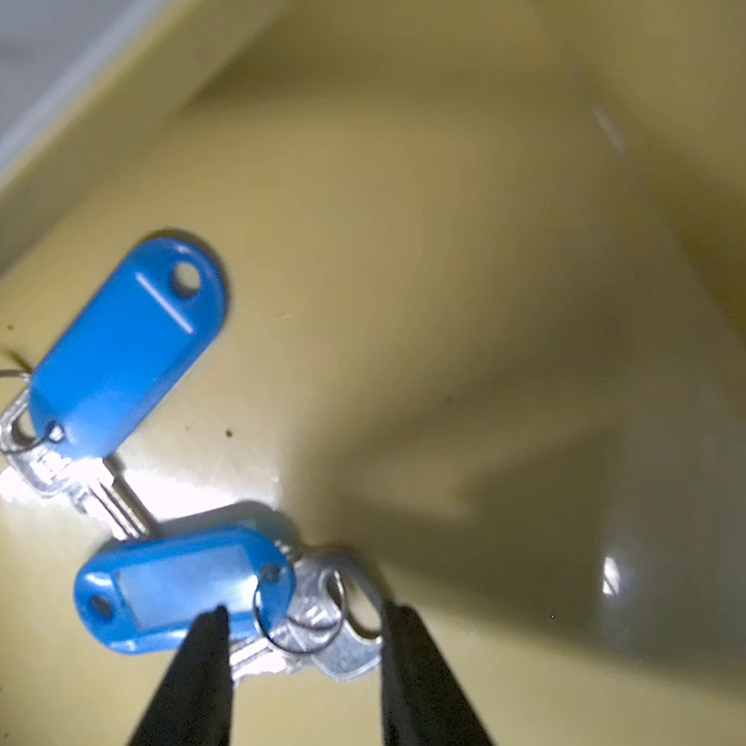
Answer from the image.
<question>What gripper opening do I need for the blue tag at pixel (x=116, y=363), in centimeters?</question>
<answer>2.4 cm</answer>
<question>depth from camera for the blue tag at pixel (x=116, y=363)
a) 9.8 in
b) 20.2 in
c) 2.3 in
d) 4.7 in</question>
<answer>d</answer>
